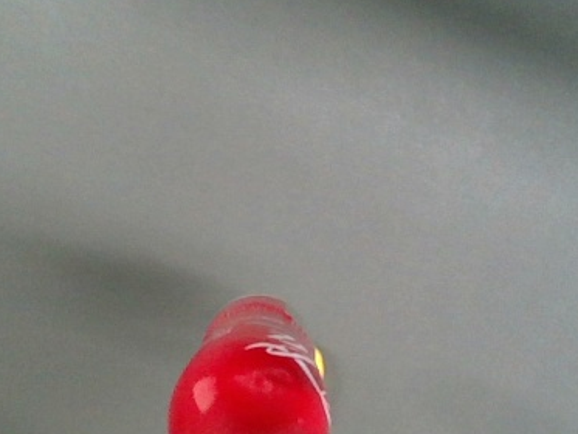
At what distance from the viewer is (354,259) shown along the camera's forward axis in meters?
0.519

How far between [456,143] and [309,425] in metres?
0.396

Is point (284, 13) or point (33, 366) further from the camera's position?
point (33, 366)

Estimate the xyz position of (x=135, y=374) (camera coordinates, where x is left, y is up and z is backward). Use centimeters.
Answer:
(14.1, -14.5, -53.4)

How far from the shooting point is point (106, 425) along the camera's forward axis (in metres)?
0.540

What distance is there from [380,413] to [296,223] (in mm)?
190

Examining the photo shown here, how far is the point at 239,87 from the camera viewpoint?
1.660 ft

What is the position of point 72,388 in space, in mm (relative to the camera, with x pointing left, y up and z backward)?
(202, -159, -537)

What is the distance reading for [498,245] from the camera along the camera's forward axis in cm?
51.5

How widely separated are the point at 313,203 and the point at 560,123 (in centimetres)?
21.2

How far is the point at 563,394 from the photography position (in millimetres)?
528

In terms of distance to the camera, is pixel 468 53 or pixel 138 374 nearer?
pixel 468 53

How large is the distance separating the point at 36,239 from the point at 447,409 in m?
0.399

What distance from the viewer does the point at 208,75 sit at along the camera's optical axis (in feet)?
1.658

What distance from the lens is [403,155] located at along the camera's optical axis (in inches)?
20.03

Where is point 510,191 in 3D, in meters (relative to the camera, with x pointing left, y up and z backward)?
(-0.185, 0.021, -0.510)

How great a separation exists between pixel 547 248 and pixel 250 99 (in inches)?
11.09

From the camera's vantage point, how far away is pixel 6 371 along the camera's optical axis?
0.536 meters

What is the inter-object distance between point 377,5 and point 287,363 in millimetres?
399

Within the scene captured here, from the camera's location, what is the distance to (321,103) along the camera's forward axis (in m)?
0.506

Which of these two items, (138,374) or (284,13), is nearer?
(284,13)
